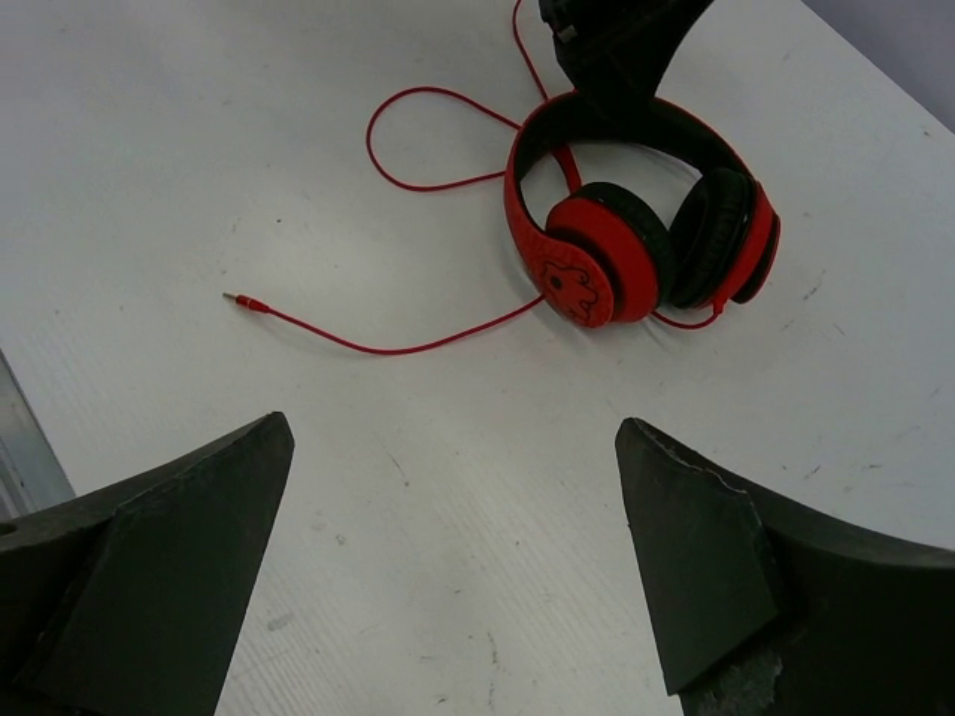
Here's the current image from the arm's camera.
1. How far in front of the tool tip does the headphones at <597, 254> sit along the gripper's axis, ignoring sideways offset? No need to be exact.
18 cm.
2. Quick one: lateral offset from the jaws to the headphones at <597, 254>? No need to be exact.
7 cm to the right.
